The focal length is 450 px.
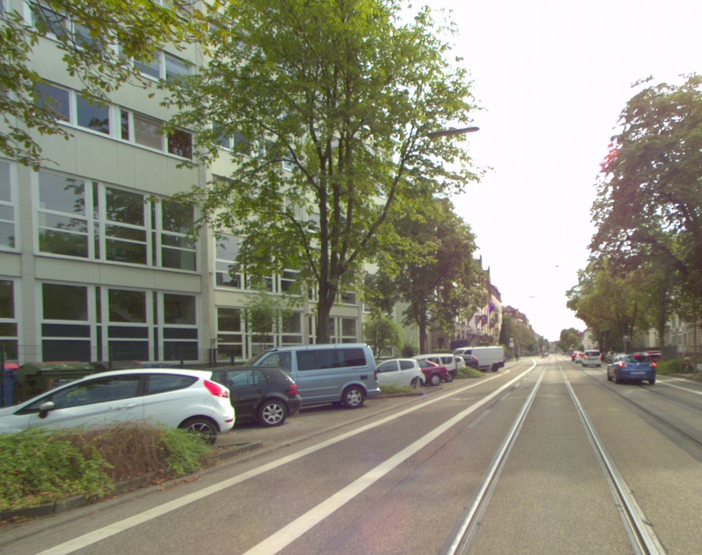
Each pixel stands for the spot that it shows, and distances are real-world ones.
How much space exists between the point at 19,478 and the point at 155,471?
53.0 inches

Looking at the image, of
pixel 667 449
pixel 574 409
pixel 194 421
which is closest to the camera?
pixel 667 449

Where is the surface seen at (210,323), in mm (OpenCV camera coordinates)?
(-5901, 2173, 21752)

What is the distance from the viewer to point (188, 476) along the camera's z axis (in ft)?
20.9

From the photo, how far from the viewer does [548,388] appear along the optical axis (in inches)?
732

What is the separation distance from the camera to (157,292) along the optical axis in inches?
781

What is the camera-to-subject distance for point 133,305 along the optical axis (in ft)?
77.0

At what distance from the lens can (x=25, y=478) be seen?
18.0 feet

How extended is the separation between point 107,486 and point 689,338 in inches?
2769

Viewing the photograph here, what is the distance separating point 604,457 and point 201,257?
1821 centimetres

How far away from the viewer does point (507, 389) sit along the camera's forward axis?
746 inches

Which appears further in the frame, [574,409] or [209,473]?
[574,409]

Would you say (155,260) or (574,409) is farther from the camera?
(155,260)

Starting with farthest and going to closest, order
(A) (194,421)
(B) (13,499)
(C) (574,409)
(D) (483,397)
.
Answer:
1. (D) (483,397)
2. (C) (574,409)
3. (A) (194,421)
4. (B) (13,499)

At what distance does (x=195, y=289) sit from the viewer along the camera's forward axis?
2067cm

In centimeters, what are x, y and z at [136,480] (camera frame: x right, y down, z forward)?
(-262, 257, 603)

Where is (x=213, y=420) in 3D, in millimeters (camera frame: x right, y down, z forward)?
(-2259, 2461, 8105)

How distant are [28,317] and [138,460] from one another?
13.3m

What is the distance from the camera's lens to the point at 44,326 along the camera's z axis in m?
17.6

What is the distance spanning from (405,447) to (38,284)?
15.0m

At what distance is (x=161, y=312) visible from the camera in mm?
19827

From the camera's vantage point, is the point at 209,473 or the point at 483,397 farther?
the point at 483,397

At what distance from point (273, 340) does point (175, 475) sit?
67.6ft
